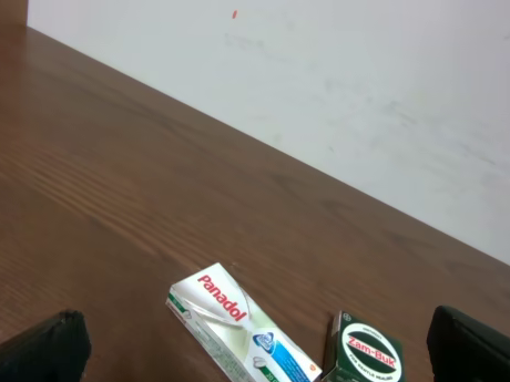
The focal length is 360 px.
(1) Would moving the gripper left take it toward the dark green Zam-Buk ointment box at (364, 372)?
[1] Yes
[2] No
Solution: [2]
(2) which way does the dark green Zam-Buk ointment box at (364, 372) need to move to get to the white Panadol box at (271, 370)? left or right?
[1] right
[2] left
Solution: [2]
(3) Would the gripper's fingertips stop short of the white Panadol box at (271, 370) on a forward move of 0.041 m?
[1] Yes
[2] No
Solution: [1]
